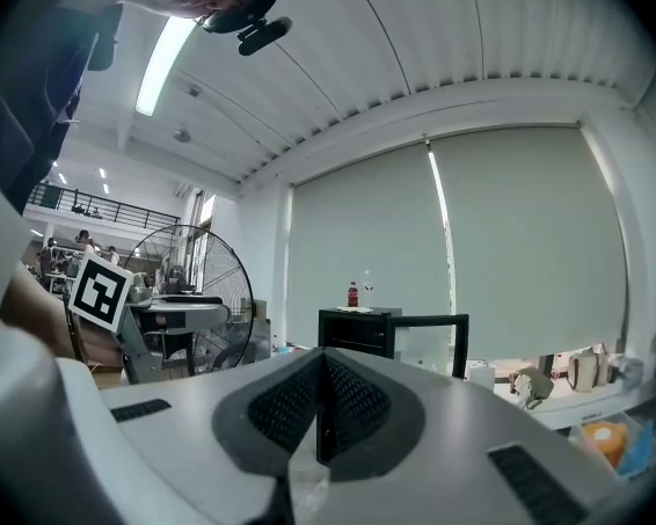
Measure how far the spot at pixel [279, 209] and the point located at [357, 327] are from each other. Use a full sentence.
Measured in 3D, the distance from the spot at pixel [279, 209] to the point located at [357, 327] is 1.93 meters.
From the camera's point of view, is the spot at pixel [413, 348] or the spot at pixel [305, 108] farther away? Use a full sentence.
Ranking the spot at pixel [305, 108] and the spot at pixel [413, 348] by depth, the farther comes out as the spot at pixel [305, 108].
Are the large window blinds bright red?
No, the blinds are a pale grey-green.
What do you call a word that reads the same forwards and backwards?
A palindrome
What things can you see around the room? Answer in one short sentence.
I can see a large round fan, window blinds, bottles, a black-and-white square marker, a ceiling light, a railing and some bags.
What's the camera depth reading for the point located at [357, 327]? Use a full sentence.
In camera coordinates, the point located at [357, 327] has a depth of 0.90 meters.
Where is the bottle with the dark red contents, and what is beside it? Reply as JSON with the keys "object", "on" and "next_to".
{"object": "dark red bottle", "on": "black box-like stand", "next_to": "clear bottle"}
